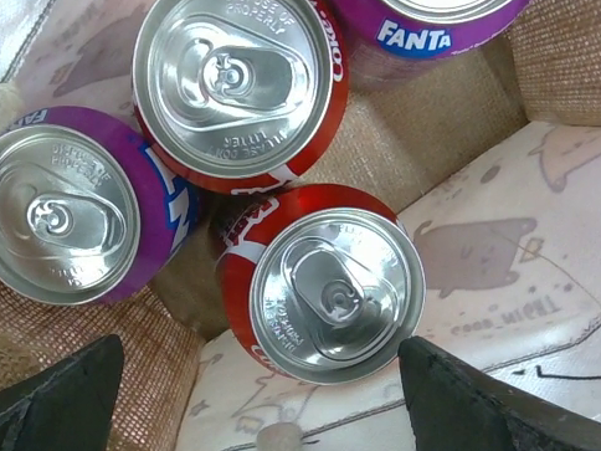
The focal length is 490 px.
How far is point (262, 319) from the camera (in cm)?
14.3
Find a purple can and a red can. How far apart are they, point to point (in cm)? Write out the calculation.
Purple can: pixel (399, 31), depth: about 12.9 cm
Red can: pixel (319, 268), depth: about 13.9 cm
Difference across the image: about 6.7 cm
Depth difference = 13.9 - 12.9 = 1.0 cm
Total distance = sqrt(difference across the image^2 + depth difference^2) = sqrt(6.7^2 + 1.0^2) = 6.8 cm
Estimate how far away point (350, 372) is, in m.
0.146
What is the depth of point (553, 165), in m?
0.176
